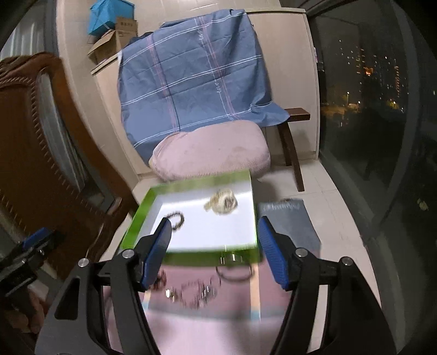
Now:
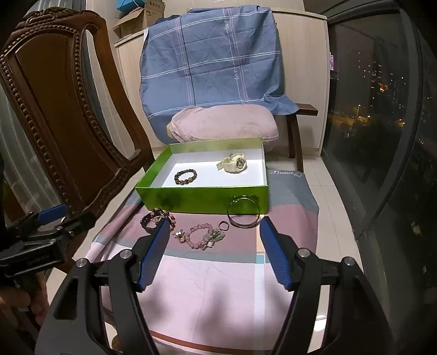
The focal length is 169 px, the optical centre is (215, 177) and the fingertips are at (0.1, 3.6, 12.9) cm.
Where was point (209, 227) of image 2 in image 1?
[200, 284]
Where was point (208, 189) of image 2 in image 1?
[197, 251]
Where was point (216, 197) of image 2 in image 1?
[205, 254]
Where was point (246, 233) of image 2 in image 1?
[239, 289]
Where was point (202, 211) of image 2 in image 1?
[192, 265]
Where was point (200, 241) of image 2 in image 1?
[192, 300]
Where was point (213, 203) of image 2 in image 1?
[203, 258]
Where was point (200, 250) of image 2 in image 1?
[192, 309]
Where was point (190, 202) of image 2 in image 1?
[180, 259]
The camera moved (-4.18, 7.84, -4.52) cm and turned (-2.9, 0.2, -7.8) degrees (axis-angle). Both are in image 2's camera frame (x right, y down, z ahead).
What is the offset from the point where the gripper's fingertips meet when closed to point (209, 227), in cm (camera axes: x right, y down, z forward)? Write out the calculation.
Match in image 1: (200, 284)
Lens distortion: too large to triangulate
Depth ~ 31.1 cm
Right of the camera ~ -1.3 cm
Down from the camera ~ 9.6 cm
From the fingertips = (right, down, depth) - fingertips = (-1.3, 9.6, 31.1) - (0.1, 3.6, 12.9) = (-1.4, 6.0, 18.2) cm
Between the fingers? no
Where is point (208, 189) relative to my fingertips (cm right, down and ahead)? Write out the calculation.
Match in image 1: (197, 251)
Lens distortion: too large to triangulate
Depth ~ 29.9 cm
Right of the camera = (x - centre x) * depth / focal length = (208 - 215) * 29.9 / 169 = -1.2 cm
Down from the camera = (y - centre y) * depth / focal length = (189 - 177) * 29.9 / 169 = 2.1 cm
From the fingertips = (right, down, depth) - fingertips = (-1.2, 2.1, 29.9) - (0.1, 3.6, 12.9) = (-1.3, -1.5, 17.0) cm
Between the fingers? no
